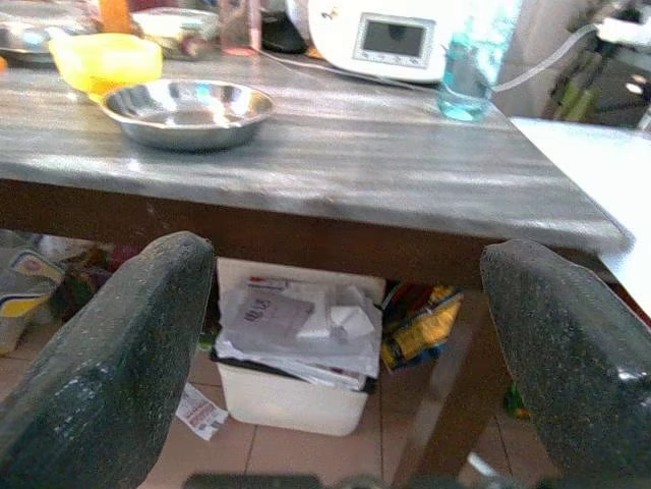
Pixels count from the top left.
Q: When you look at this photo, can you tell me which of the two, point <524, 253> or point <479, 411>, is positioned farther away from the camera that took it?
A: point <479, 411>
Q: which one closer to camera, point <590, 328> or point <194, 165>?
A: point <590, 328>
Q: What distance is point <375, 252> from the camera at? Measure in inches. Digits only.
A: 13
Q: Please tell me the depth of point <277, 406> as seen from the camera. Measure in inches. Digits only.
A: 33
Q: I'd like the distance from the camera to point <453, 99>. Measure in inches. Digits only.
A: 20
Q: Measure how far point <479, 411> and point <590, 328> are from each other. Measure in inches. Digits only.
A: 18
